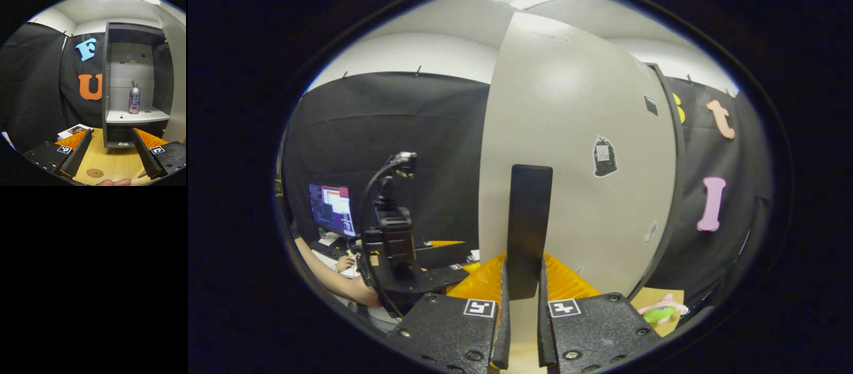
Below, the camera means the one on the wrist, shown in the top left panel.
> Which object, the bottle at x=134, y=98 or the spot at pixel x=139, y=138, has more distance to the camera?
the bottle at x=134, y=98
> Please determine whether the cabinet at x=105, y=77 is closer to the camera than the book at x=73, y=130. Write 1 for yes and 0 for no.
1
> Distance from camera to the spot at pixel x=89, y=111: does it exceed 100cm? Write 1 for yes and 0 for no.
0
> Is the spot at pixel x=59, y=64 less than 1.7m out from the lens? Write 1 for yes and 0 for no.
1
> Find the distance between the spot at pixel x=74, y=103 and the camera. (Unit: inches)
34.3in or so.
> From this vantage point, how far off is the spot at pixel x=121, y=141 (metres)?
It's 0.390m away.
